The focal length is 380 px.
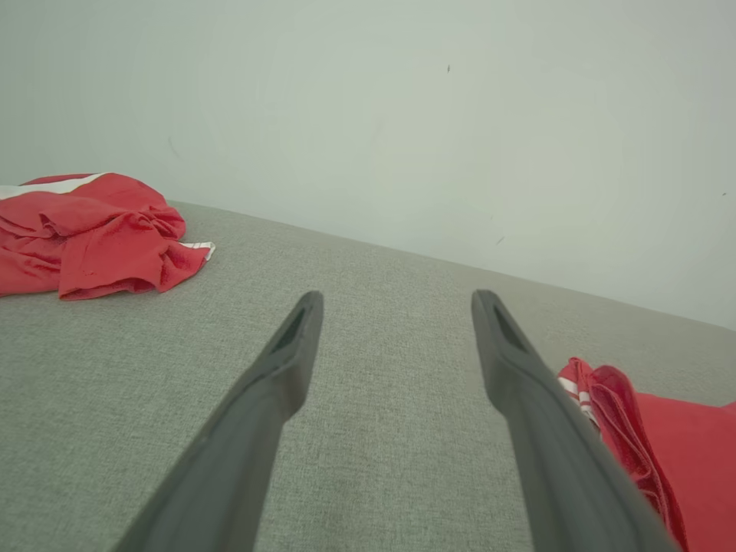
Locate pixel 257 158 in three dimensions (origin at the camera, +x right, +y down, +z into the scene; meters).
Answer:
(-0.183, -0.197, 0.644)

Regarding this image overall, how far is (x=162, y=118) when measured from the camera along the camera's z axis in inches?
24.53

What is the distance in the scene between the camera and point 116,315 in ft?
0.885

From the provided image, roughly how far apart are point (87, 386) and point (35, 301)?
10.1 centimetres

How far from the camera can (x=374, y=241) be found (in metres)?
0.695

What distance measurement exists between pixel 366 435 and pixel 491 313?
158 mm

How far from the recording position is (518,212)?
667 millimetres

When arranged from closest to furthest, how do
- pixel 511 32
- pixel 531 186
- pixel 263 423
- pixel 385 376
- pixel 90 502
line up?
pixel 263 423
pixel 90 502
pixel 385 376
pixel 511 32
pixel 531 186

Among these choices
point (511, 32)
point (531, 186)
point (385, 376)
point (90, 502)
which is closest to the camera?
point (90, 502)

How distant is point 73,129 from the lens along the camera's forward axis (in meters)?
0.633

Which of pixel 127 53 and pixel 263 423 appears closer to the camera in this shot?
pixel 263 423

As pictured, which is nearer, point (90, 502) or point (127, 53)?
point (90, 502)

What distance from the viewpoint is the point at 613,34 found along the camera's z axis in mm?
553

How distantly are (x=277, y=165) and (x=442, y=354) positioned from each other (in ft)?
1.573

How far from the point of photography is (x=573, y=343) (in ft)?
1.187

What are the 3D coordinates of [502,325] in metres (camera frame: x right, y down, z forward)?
(0.033, 0.012, 0.089)

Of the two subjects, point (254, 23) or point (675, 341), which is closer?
point (675, 341)

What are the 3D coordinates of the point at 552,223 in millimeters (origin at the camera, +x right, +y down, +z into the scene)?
(345, -98, 673)

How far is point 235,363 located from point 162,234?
179 millimetres

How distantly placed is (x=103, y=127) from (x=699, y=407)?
852 mm

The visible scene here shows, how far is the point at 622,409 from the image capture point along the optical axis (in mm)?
242

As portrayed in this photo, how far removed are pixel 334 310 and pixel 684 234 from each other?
742 mm

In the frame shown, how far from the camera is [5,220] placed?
0.318m
